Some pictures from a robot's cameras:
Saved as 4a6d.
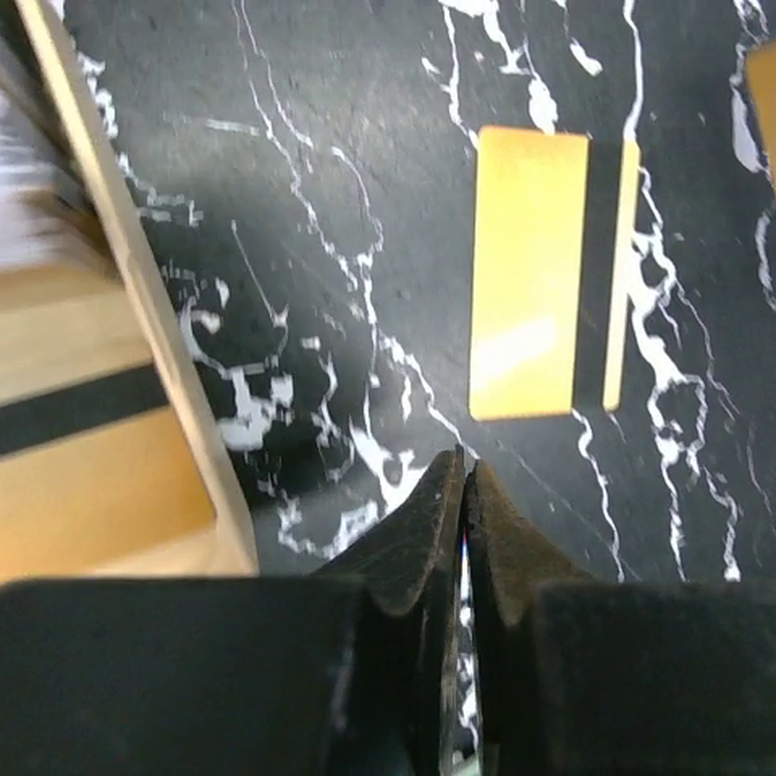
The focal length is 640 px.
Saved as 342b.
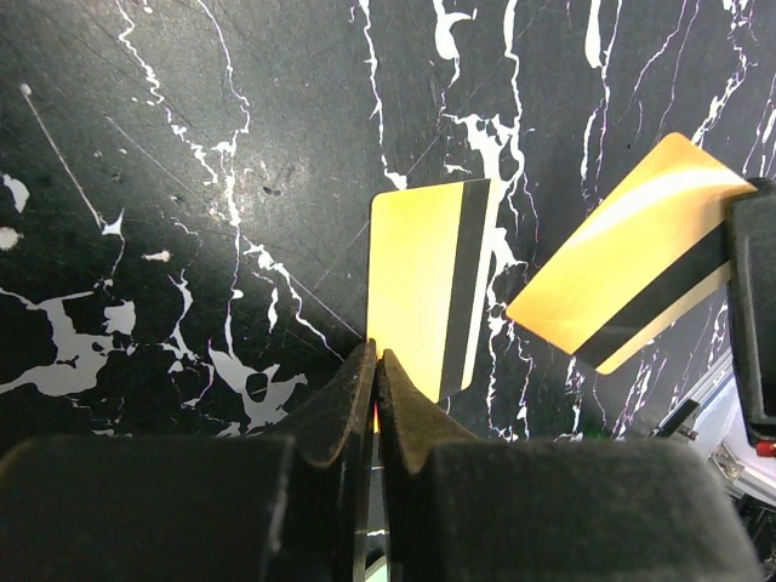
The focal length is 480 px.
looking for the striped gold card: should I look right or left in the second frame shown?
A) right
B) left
A) right
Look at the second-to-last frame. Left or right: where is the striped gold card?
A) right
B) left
A) right
